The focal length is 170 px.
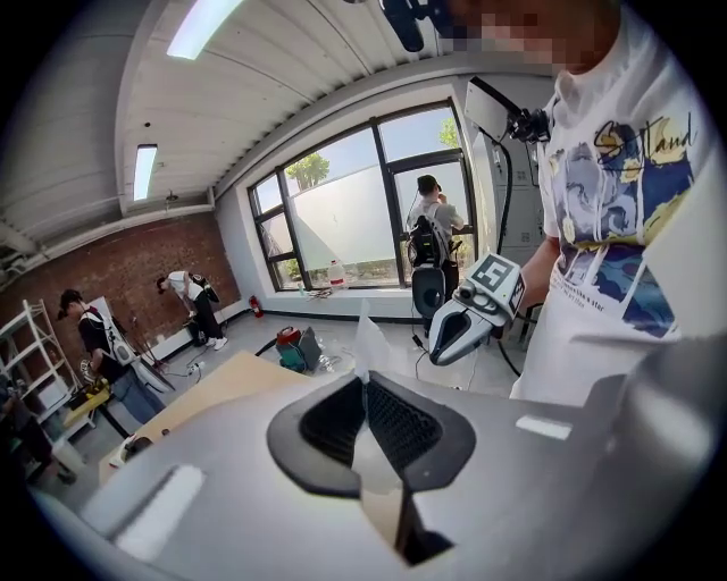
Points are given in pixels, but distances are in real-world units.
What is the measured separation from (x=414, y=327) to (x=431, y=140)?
224.5 cm

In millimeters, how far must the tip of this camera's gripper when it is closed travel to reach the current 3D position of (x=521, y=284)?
256

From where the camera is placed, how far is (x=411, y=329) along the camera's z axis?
2.00 m

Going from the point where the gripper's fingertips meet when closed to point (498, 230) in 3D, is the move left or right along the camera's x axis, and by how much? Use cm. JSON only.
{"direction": "right", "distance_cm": 99.5}

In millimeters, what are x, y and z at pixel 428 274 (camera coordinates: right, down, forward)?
(564, -118, 1413)

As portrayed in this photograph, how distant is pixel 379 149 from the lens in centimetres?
170.5

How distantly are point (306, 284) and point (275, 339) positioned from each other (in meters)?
1.40

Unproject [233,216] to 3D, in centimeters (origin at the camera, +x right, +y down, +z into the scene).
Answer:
(-253.9, -140.8, 274.9)

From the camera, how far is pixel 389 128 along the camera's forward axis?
162.5 centimetres

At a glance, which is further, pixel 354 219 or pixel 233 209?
pixel 233 209

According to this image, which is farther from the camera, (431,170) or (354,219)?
(354,219)

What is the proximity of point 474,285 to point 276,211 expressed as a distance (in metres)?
3.24

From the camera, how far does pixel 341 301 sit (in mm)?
2434

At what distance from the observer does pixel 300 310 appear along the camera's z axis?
2879mm

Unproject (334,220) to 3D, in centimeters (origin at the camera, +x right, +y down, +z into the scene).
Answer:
(-41.1, -97.1, 236.4)

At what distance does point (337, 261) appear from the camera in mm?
2413

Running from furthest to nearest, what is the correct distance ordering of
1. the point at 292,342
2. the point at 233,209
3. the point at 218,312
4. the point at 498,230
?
1. the point at 218,312
2. the point at 233,209
3. the point at 292,342
4. the point at 498,230

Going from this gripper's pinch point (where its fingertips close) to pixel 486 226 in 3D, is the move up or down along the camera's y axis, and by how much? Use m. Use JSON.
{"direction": "up", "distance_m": 0.596}

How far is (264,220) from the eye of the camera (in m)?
2.87

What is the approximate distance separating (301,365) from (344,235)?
1.77 meters

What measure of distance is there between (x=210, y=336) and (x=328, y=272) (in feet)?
8.07

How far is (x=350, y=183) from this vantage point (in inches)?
81.53

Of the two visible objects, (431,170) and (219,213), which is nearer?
(431,170)

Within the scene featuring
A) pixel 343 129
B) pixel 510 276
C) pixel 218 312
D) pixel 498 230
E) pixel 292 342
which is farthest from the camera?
pixel 218 312

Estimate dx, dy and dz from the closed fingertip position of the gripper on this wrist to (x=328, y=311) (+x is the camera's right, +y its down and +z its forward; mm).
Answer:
(-537, 316, 2497)

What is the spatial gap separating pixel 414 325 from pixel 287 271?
2.50 m

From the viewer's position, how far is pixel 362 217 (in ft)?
7.16
